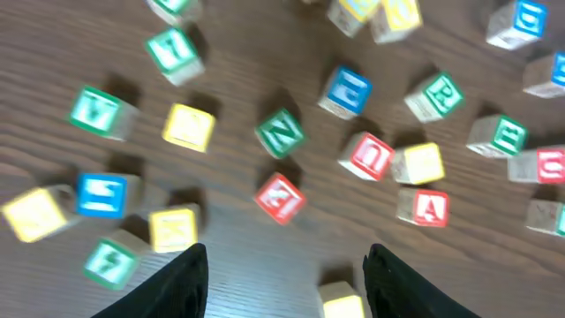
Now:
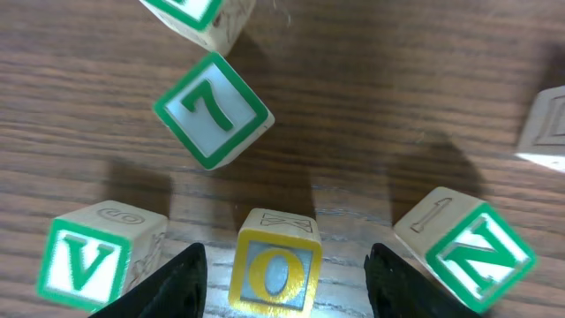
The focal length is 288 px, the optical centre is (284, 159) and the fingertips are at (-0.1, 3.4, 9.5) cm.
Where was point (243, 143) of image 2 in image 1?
[187, 66]
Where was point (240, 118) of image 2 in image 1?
[186, 55]
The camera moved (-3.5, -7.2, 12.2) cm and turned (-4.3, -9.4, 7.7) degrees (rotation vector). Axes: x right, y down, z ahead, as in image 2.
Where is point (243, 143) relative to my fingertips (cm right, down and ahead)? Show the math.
Same point in image 1: (187, 66)
Lens distortion: small
Without the rotation = (187, 66) rotated by (4.3, 9.4, -7.7) degrees = (223, 57)
Shift in y = 57 - 143 = -86 px
Pixels from centre = 57 - 159 = -102 px
Depth = (focal length * move down - pixels from centre * move ahead) / shift = (288 * (-7.2) - (-102) * 12.2) / (-86) = (-2073.6 - (-1244.4)) / (-86) = -829.2 / (-86) = 9.6 cm
Right of the camera = (x - centre x) * depth / focal length = (243 - 284) * 9.6 / 288 = -1.4 cm
Down from the camera = (y - centre y) * depth / focal length = (143 - 159) * 9.6 / 288 = -0.5 cm
Offset = (right, down, depth) - fingertips = (-1.4, -0.5, 9.6) - (-0.1, 3.4, 9.5) = (-1.3, -3.9, 0.1) cm
Between the fingers? no
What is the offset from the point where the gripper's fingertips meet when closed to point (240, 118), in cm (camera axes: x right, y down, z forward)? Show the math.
Same point in image 1: (186, 55)
Lens distortion: small
Without the rotation = (186, 55) rotated by (4.3, 9.4, -7.7) degrees = (220, 46)
Shift in y = 46 - 118 = -72 px
Pixels from centre = 46 - 159 = -113 px
Depth = (focal length * move down - pixels from centre * move ahead) / shift = (288 * (-7.2) - (-113) * 12.2) / (-72) = (-2073.6 - (-1378.6)) / (-72) = -695 / (-72) = 9.7 cm
Right of the camera = (x - centre x) * depth / focal length = (240 - 284) * 9.7 / 288 = -1.5 cm
Down from the camera = (y - centre y) * depth / focal length = (118 - 159) * 9.7 / 288 = -1.4 cm
Offset = (right, down, depth) - fingertips = (-1.5, -1.4, 9.7) - (-0.1, 3.4, 9.5) = (-1.4, -4.8, 0.2) cm
Between the fingers? no
